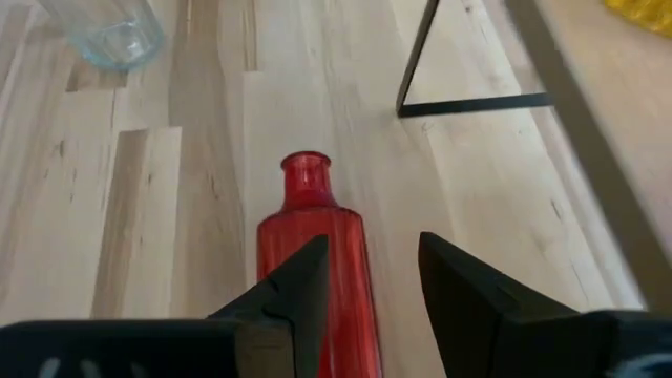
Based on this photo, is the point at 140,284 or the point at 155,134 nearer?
the point at 140,284

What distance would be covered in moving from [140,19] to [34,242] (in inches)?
6.34

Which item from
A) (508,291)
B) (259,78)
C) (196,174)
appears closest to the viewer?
(508,291)

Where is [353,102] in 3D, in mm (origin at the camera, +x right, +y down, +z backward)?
(7, -62, -244)

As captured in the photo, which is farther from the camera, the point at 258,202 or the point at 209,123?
the point at 209,123

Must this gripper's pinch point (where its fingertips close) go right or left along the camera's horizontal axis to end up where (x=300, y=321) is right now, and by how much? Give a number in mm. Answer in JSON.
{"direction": "left", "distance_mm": 19}

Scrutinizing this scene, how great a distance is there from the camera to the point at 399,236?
20.7cm

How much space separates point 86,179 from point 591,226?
0.32 meters

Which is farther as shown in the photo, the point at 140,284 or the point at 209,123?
the point at 209,123

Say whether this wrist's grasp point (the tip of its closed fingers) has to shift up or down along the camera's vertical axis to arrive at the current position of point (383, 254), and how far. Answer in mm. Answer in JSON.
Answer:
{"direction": "down", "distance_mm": 21}

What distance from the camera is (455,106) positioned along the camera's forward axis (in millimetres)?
245

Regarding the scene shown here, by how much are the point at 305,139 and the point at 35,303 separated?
180mm

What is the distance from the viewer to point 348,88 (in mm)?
248

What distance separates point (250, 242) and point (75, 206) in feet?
0.37

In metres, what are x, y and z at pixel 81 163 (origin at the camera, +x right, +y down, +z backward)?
(-0.170, -0.017, -0.219)

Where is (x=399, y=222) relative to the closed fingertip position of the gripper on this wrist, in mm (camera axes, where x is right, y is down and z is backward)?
(24, 2, -102)

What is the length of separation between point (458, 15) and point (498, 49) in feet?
0.15

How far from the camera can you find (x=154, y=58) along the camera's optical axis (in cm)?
25.3

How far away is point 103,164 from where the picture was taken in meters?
0.22

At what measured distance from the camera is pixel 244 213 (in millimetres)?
210

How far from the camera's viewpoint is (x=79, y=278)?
0.19 meters

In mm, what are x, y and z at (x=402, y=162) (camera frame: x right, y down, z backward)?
(40, -18, -227)

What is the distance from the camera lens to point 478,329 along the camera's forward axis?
6.6cm

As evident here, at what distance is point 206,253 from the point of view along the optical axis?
7.87 inches

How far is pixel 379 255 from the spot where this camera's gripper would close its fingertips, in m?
0.10

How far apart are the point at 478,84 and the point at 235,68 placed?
0.593 ft

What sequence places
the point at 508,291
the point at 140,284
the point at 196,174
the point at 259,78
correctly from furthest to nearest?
1. the point at 259,78
2. the point at 196,174
3. the point at 140,284
4. the point at 508,291
